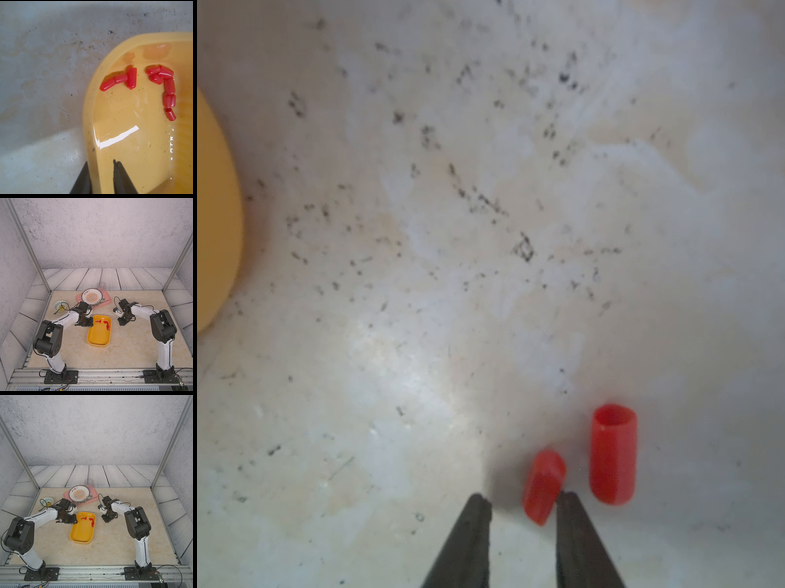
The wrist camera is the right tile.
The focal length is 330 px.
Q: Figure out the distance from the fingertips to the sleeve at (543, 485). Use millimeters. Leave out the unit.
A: 8
